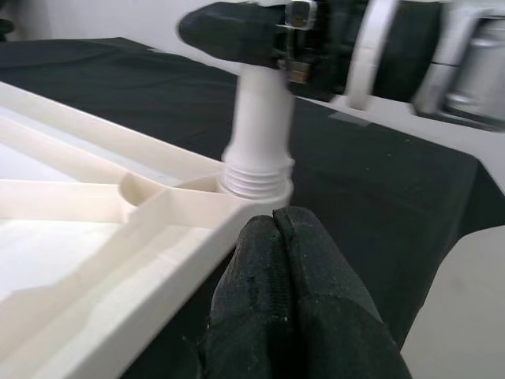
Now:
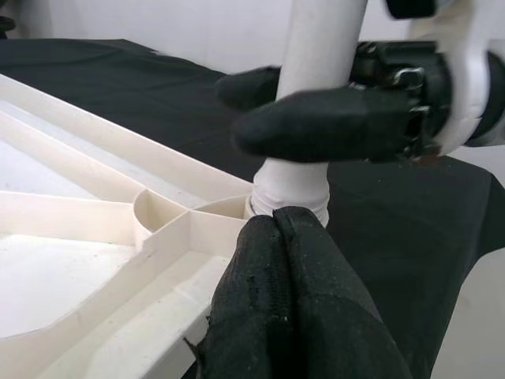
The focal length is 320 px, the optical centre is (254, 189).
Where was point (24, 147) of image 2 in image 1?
[24, 143]
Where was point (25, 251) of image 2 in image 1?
[27, 236]
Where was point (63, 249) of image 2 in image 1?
[61, 234]
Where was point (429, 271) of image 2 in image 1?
[409, 250]
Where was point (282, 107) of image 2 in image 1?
moved
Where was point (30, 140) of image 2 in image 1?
[29, 136]
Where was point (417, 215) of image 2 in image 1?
[402, 199]
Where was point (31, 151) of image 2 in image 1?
[30, 147]
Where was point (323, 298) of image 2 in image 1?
on the gripper
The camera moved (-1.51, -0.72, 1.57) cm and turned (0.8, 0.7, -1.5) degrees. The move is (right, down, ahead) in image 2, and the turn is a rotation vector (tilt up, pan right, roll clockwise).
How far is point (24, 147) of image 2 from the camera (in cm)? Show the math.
Same point in image 1: (24, 143)
Lens distortion: small
With the camera's turn undone = (24, 143) rotated by (-0.8, -0.7, 1.5) degrees = (20, 141)
Shift in y = 141 − 147 = -6 px, too small to triangulate
Depth ≈ 26.2 cm
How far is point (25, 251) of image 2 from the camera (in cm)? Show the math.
Same point in image 1: (27, 236)
Lens distortion: small
With the camera's turn undone = (27, 236) rotated by (-0.8, -0.7, 1.5) degrees = (19, 235)
Shift in y = 235 − 251 = -16 px
Pixels from centre = 235 − 189 = 46 px
Depth = (focal length × move down − pixels from centre × move ahead) / shift = (320 × (-0.72) − 46 × 1.57) / (-16) = (-230.4 − 72.22) / (-16) = -302.62 / (-16) = 18.9 cm
